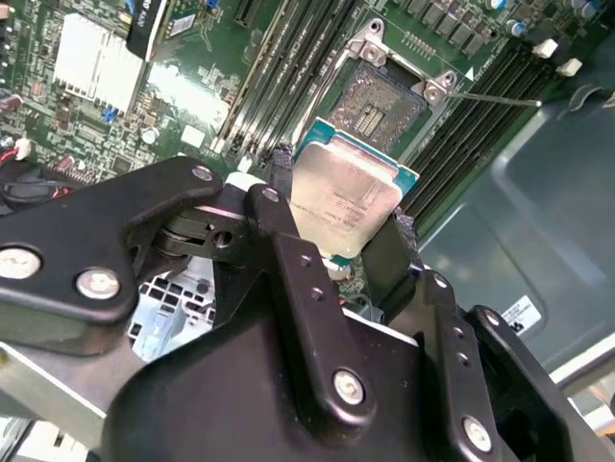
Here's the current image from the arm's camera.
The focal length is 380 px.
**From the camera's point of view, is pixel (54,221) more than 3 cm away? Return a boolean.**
true

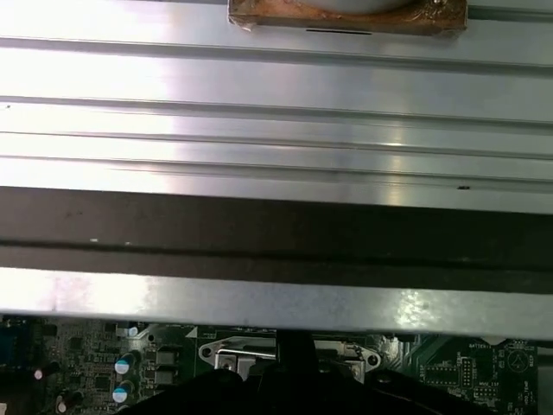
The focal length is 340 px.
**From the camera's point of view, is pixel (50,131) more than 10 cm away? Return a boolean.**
true

